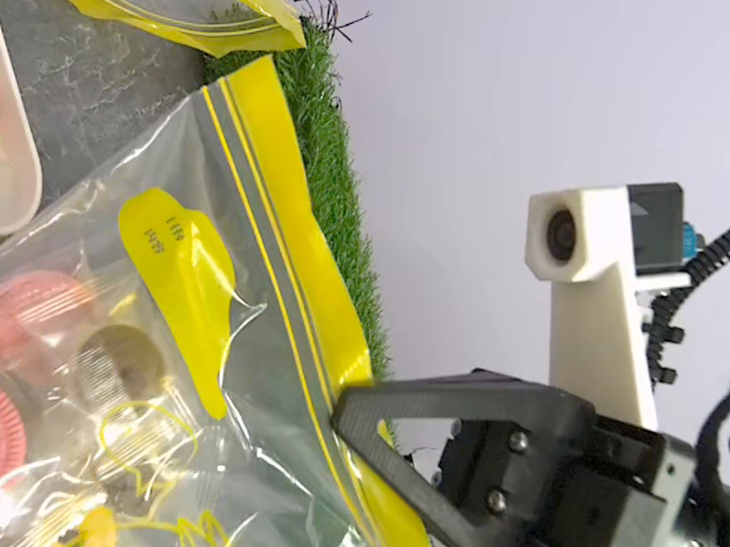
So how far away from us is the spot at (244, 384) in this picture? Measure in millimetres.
197 millimetres

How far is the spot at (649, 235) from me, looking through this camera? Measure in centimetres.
23.4 centimetres

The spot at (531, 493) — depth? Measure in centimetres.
20.6 centimetres

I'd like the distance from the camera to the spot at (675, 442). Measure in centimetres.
19.8 centimetres

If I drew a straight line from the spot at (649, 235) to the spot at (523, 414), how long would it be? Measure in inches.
2.9 inches

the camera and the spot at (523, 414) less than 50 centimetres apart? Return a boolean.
true

